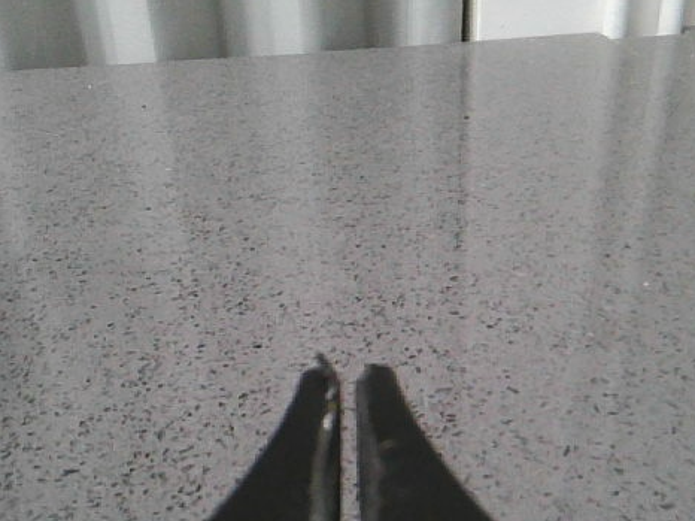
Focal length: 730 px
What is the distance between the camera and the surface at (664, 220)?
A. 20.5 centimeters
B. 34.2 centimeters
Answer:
B
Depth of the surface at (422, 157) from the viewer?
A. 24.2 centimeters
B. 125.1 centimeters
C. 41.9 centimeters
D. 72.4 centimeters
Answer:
C
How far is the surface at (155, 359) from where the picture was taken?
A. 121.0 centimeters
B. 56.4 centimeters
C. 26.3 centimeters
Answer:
C
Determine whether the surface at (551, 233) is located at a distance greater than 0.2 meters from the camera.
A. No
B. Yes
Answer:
B
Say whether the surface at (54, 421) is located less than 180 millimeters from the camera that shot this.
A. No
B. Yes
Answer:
A
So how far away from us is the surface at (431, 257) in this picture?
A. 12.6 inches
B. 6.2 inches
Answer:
A
